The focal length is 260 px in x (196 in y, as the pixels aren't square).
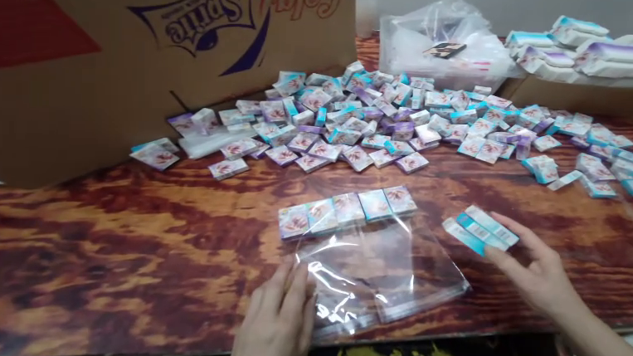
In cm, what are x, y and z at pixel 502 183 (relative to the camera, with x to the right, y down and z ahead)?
(37.5, 2.2, 46.5)

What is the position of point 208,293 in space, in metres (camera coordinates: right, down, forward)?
(-0.135, 0.202, 0.446)

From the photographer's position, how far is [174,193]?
562mm

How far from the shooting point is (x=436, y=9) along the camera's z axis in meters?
0.61

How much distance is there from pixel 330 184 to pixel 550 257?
36.4 centimetres

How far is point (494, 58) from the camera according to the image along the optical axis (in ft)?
1.57

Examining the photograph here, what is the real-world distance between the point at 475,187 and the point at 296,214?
33.9cm

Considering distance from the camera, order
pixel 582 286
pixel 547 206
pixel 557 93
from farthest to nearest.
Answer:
pixel 557 93, pixel 547 206, pixel 582 286

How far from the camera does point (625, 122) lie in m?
0.51

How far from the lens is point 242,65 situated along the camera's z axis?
0.50m

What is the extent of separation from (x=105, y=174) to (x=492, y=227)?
0.68 meters

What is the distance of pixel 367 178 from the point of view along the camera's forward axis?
1.695ft

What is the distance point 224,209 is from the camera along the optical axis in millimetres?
524

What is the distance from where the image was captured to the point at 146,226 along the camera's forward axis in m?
0.53

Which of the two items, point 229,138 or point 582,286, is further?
point 229,138

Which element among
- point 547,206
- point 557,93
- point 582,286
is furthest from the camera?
point 557,93

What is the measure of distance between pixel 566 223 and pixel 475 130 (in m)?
0.29

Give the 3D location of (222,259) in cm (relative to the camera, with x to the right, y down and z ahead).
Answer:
(-13.0, 15.5, 47.4)

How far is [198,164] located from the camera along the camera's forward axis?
600 mm

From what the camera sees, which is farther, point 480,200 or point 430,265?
point 480,200

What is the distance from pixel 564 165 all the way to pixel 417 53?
1.651 ft

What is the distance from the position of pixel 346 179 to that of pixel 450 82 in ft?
1.39

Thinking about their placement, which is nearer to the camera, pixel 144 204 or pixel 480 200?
pixel 480 200
